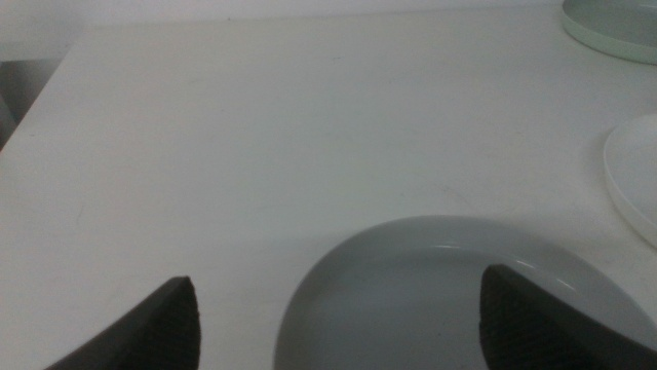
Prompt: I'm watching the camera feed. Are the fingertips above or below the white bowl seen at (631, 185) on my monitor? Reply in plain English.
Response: In the picture, the fingertips are below the white bowl seen at (631, 185).

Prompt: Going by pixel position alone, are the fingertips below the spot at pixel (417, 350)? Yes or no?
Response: No.

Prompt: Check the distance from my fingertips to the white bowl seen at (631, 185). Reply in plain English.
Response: I'd put it at 28.6 cm.

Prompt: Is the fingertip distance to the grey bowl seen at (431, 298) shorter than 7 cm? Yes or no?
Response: No.

